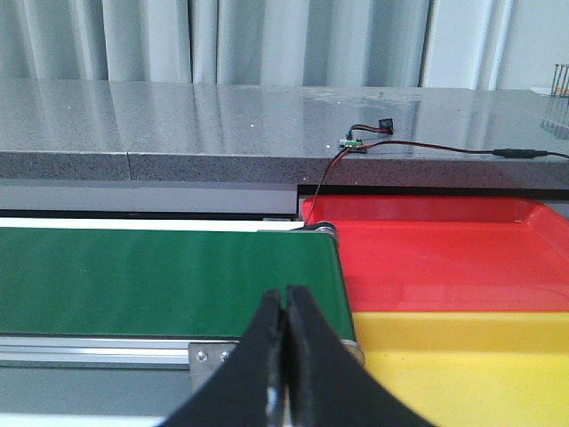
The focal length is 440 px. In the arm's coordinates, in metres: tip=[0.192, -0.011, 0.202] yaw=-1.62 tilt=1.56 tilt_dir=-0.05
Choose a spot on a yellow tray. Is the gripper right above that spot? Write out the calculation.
Yellow tray: at (471, 357)
Going straight down, the gripper lands: below the picture
Offset right in the picture ≈ 0.150 m
Offset up in the picture ≈ 0.198 m
Picture right, in the arm's axes = (cos(yaw), sin(yaw)) = (cos(-1.62), sin(-1.62)) = (-0.049, -0.999)
Picture up, in the arm's axes = (-sin(yaw), cos(yaw)) = (0.999, -0.049)
Move = offset right × picture right + offset up × picture up = 0.150 × (-0.049, -0.999) + 0.198 × (0.999, -0.049) = (0.190, -0.160) m
New position = tip + move = (0.192, -0.011) + (0.190, -0.160) = (0.382, -0.171) m
Distance to move = √(0.190² + (-0.160)²) = 0.248 m
Lined up (within 0.02 m)? 0.248 ≥ 0.02, so no
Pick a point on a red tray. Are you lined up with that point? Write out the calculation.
Red tray: at (444, 259)
Going straight down, the gripper lands: below the picture
Offset right in the picture ≈ 0.183 m
Offset up in the picture ≈ 0.362 m
Picture right, in the arm's axes = (cos(yaw), sin(yaw)) = (cos(-1.62), sin(-1.62)) = (-0.049, -0.999)
Picture up, in the arm's axes = (-sin(yaw), cos(yaw)) = (0.999, -0.049)
Move = offset right × picture right + offset up × picture up = 0.183 × (-0.049, -0.999) + 0.362 × (0.999, -0.049) = (0.353, -0.201) m
New position = tip + move = (0.192, -0.011) + (0.353, -0.201) = (0.545, -0.212) m
Distance to move = √(0.353² + (-0.201)²) = 0.406 m
Lined up (within 0.02 m)? 0.406 ≥ 0.02, so no
